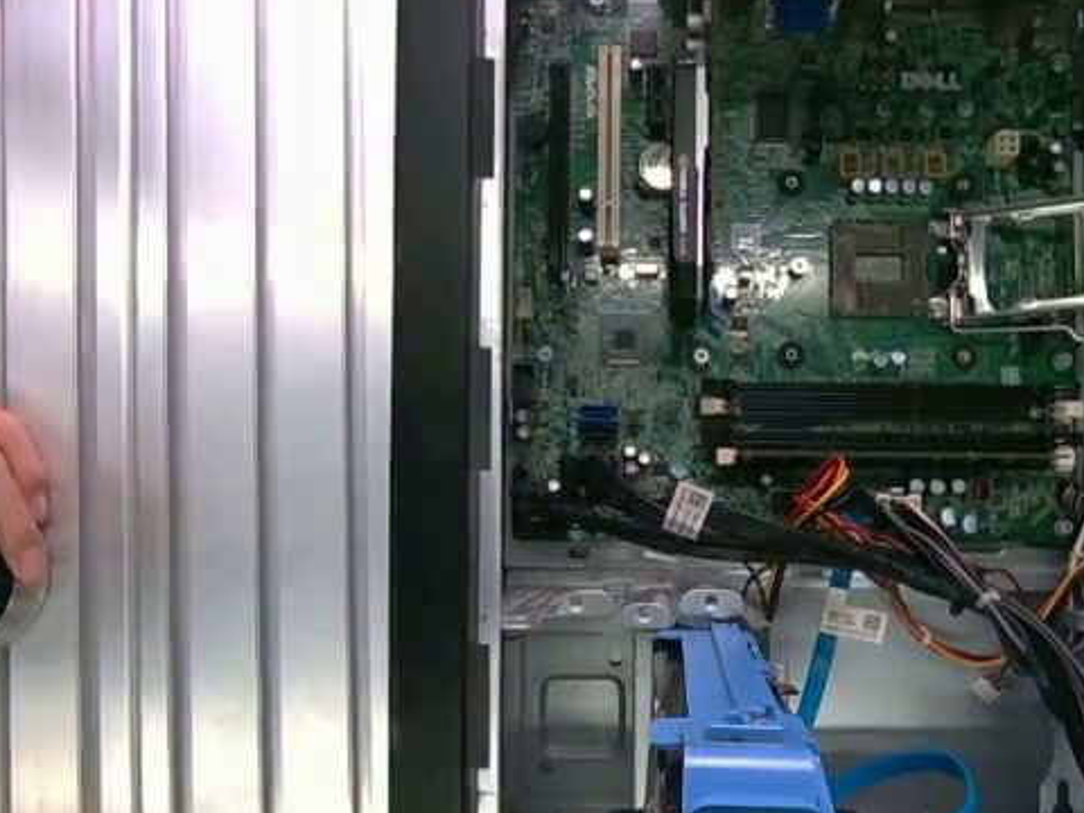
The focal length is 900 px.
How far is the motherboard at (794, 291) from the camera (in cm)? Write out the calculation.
Physical size ≈ 20.6 cm
Opposite edges: (792, 491), (797, 5)
Size in the image = √((797 - 792)² + (491 - 5)²) = 486 px
Distance from the camera = focal length · physical size / size in the image = 900 · 20.6 / 486 = 38.1 cm
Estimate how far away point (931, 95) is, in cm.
38.6
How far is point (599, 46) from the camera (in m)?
0.38
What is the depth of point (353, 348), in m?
0.40
